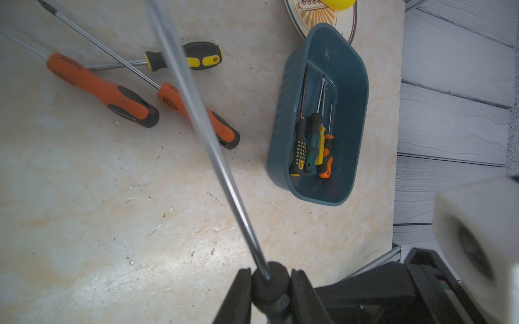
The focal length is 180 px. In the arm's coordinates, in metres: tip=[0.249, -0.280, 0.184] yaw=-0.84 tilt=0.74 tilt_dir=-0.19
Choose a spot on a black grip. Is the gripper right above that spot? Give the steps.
Black grip: pixel (272, 287)
Going straight down, the gripper lands at: (187, 207)
Offset right in the picture ≈ -0.008 m (measured in the arm's xy plane; from this camera angle, the point appears right of the landing spot)
Offset up in the picture ≈ 0.005 m (measured in the arm's xy plane; from this camera angle, the point appears below the landing spot)
Picture right, in the arm's axes = (cos(yaw), sin(yaw)) = (cos(-0.84), sin(-0.84)) = (0.667, -0.745)
Picture up, in the arm's axes = (-sin(yaw), cos(yaw)) = (0.745, 0.667)
Move = offset right * picture right + offset up * picture up = -0.008 * (0.667, -0.745) + 0.005 * (0.745, 0.667) = (-0.002, 0.009) m
Goal = tip + move = (0.249, -0.280) + (-0.002, 0.009) = (0.247, -0.271) m
Distance to move = sqrt((-0.002)^2 + 0.009^2) = 0.009 m
Lined up (within 0.02 m)? 0.009 < 0.02, so yes
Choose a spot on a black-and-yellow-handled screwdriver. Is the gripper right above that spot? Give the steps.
Black-and-yellow-handled screwdriver: pixel (193, 54)
Going straight down, the gripper lands at: (187, 207)
Offset right in the picture ≈ 0.004 m
Offset up in the picture ≈ 0.167 m
Picture right, in the arm's axes = (cos(yaw), sin(yaw)) = (cos(-0.84), sin(-0.84)) = (0.667, -0.745)
Picture up, in the arm's axes = (-sin(yaw), cos(yaw)) = (0.745, 0.667)
Move = offset right * picture right + offset up * picture up = 0.004 * (0.667, -0.745) + 0.167 * (0.745, 0.667) = (0.127, 0.108) m
Goal = tip + move = (0.249, -0.280) + (0.127, 0.108) = (0.376, -0.172) m
Distance to move = sqrt(0.127^2 + 0.108^2) = 0.167 m
Lined up (within 0.02 m)? 0.167 >= 0.02, so no
